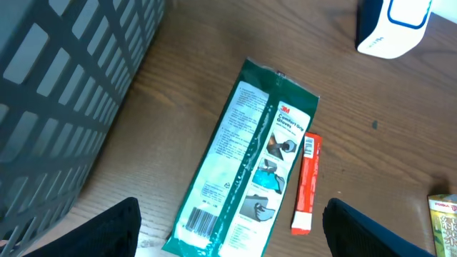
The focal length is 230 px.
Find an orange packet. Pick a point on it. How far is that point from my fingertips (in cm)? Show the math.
Where the fingertips would meet: pixel (227, 210), depth ≈ 9.5 cm
Orange packet: pixel (313, 139), depth ≈ 37.4 cm
Forward = object depth - fingertip depth = 37.4 - 9.5 = 27.9 cm
Right of the fingertips ≈ 13.5 cm
Down from the fingertips ≈ -1.6 cm
Distance = sqrt(forward^2 + right^2 + down^2) = sqrt(27.9^2 + 13.5^2 + (-1.6)^2) = 31.0 cm
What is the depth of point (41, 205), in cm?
17.1
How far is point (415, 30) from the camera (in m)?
0.37
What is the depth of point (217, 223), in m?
0.32
